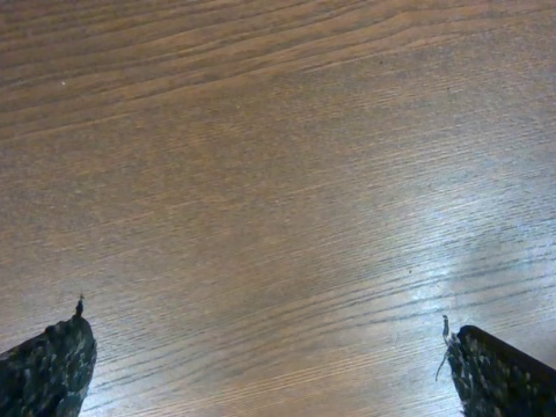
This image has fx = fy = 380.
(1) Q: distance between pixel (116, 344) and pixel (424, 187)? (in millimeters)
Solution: 206 mm
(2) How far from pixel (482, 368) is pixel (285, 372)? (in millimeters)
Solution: 179 mm
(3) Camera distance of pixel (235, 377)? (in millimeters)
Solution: 241 mm
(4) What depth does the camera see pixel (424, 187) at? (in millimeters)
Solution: 217 mm
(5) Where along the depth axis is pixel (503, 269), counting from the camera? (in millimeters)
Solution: 236 mm
